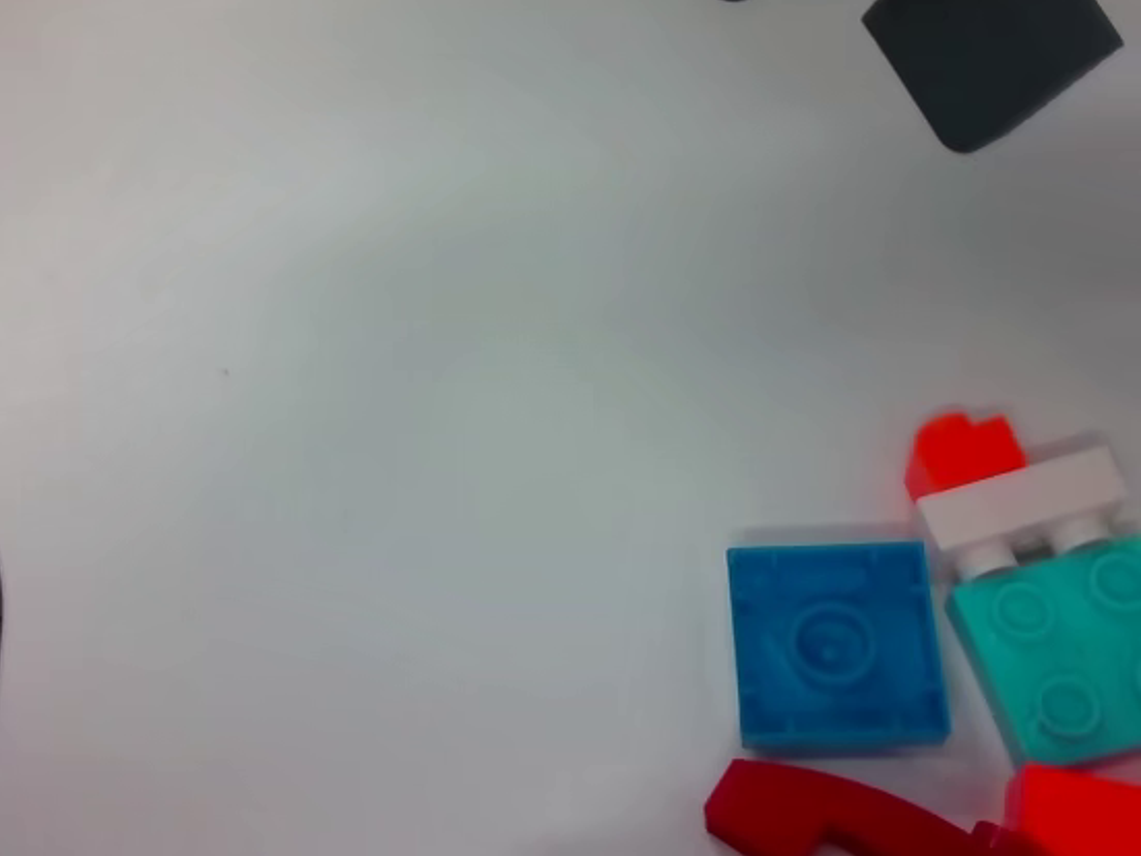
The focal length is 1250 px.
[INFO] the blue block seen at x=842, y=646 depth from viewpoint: 20.3cm.
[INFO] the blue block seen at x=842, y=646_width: 3.2cm.
